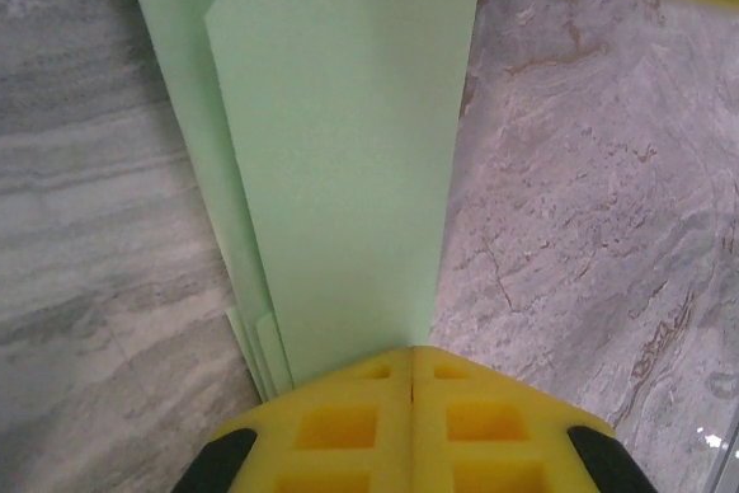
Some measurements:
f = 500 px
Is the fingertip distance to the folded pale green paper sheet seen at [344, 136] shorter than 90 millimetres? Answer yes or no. yes
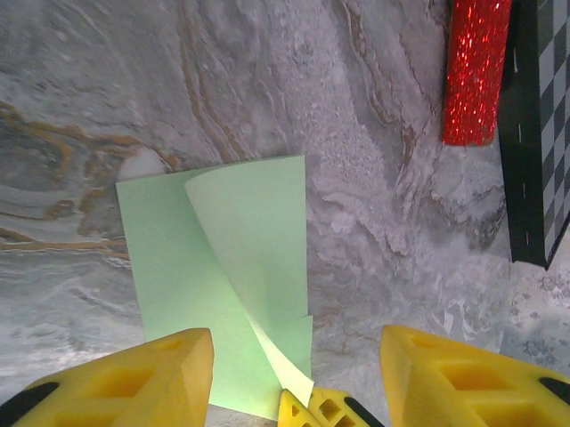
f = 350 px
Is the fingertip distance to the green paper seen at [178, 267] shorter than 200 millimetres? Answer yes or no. yes
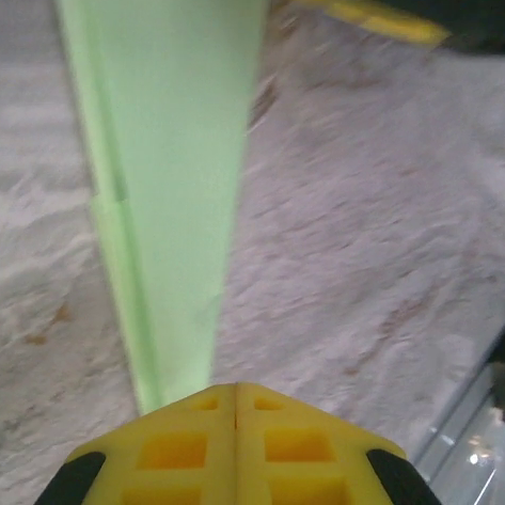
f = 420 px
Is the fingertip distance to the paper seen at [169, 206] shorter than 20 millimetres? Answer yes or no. no
